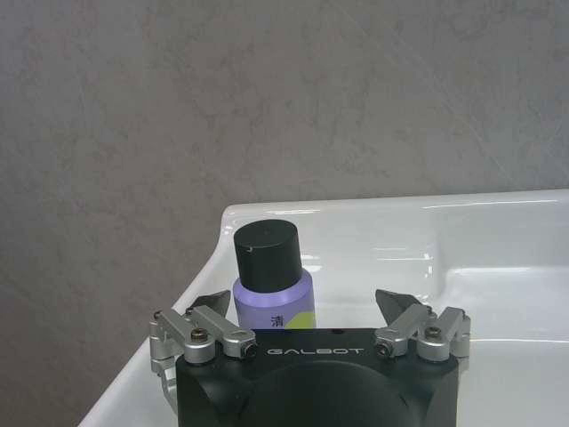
Question: Is the gap between the camera and the black cap @ (269, 285) smaller than 10 cm? Return JSON.
Answer: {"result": false}

Question: Which one's further back, the spot at (189, 173) or the spot at (331, 37)? Return JSON.
Answer: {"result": "spot at (189, 173)"}

Question: If you measured from the camera, would the spot at (507, 296) or the spot at (62, 225) be closer? Return JSON.
Answer: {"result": "spot at (507, 296)"}

Question: Would the spot at (110, 44) be more than 65 cm from the camera in this shot? Return JSON.
Answer: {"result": false}

